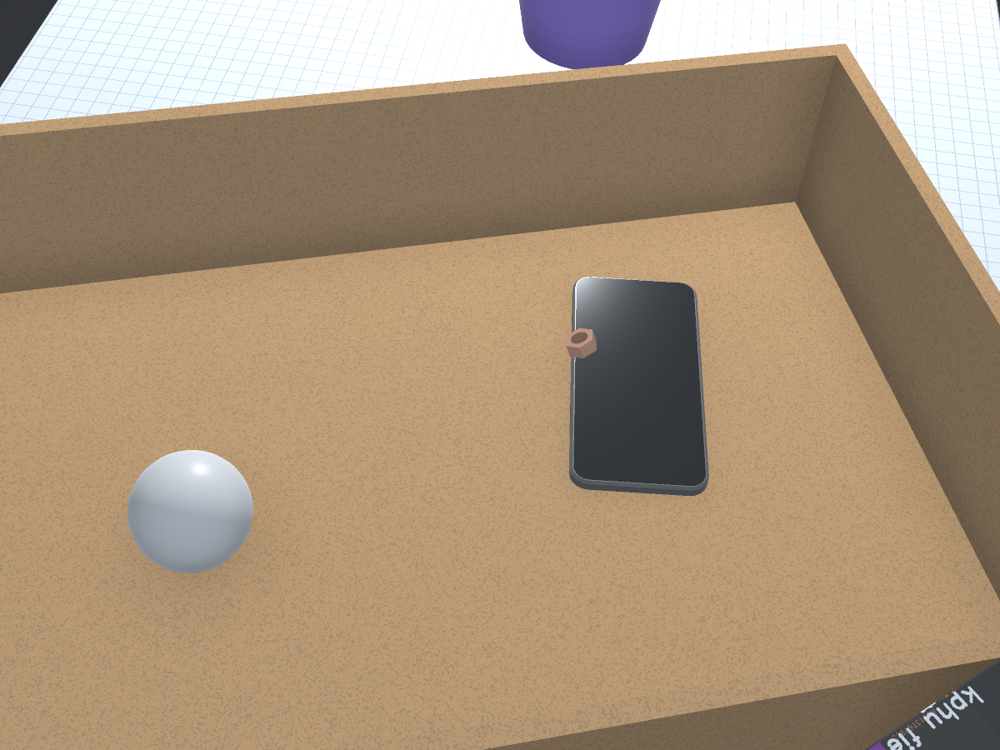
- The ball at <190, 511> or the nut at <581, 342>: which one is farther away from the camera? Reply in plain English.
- Comparing the nut at <581, 342> and the ball at <190, 511>, the more distant object is the nut.
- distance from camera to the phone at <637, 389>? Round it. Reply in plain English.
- In this image, the depth of the phone at <637, 389> is roughly 75 centimetres.
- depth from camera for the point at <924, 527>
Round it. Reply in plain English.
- Looking through the camera, the point at <924, 527> is about 71 centimetres away.
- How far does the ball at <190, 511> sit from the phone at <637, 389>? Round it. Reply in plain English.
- The phone at <637, 389> and the ball at <190, 511> sit about 26 centimetres from each other.
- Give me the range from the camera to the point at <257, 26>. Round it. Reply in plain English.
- In camera coordinates, the point at <257, 26> has a depth of 98 centimetres.
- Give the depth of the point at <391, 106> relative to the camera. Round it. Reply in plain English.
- From the lens, the point at <391, 106> is about 74 centimetres away.
